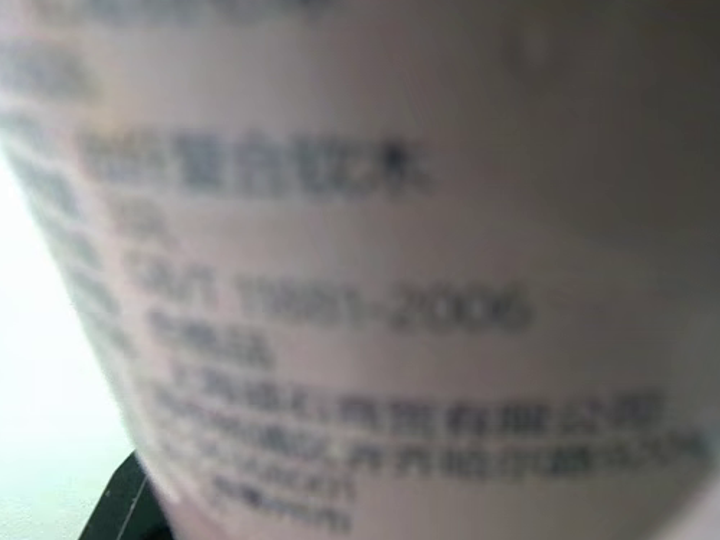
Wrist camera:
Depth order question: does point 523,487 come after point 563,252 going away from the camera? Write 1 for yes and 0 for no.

0

